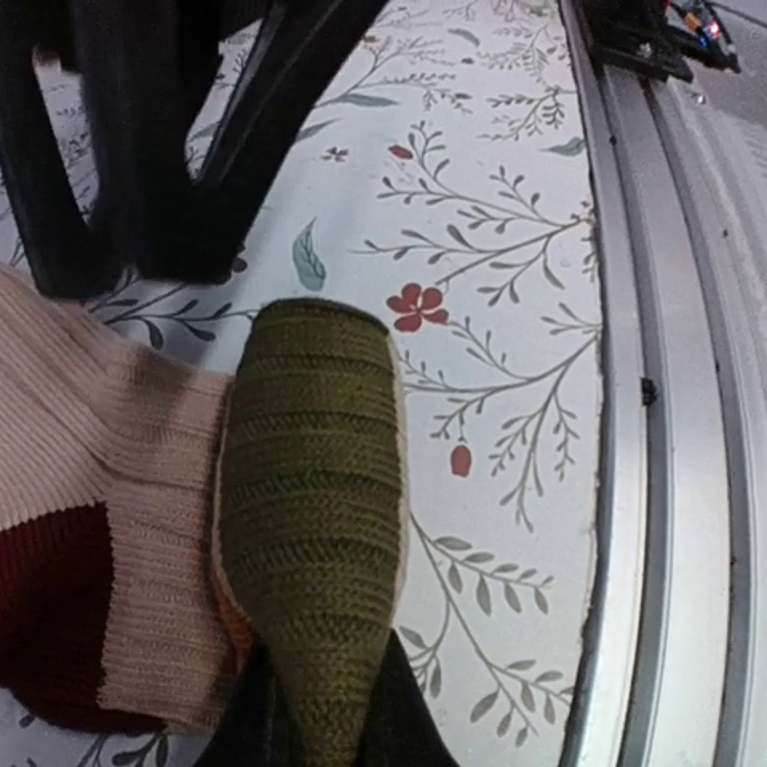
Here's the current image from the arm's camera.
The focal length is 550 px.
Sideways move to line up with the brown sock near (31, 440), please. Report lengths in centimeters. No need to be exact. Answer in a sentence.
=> Centering the tool tip on the brown sock near (31, 440) calls for a sideways translation of 8 centimeters to the left.
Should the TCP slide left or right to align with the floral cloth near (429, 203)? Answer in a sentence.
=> In the photo, the floral cloth near (429, 203) is found to the right of the gripper.
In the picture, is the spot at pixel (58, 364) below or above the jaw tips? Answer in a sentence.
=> In the picture, the spot at pixel (58, 364) is above the jaw tips.
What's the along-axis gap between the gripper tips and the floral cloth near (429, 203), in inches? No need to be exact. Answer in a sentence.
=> Measured along the approach axis, the fingertips are short of the floral cloth near (429, 203) by 5 inches.
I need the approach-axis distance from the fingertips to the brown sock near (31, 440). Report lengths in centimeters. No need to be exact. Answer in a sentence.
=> The gripper's remaining advance to be level with the brown sock near (31, 440) is 4 centimeters.
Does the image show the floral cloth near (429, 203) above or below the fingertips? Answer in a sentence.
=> In the image, the floral cloth near (429, 203) is above the fingertips.
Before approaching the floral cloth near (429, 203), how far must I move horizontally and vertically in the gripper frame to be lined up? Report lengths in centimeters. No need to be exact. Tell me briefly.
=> You'd move 4 centimeters to the right and 6 centimeters up.
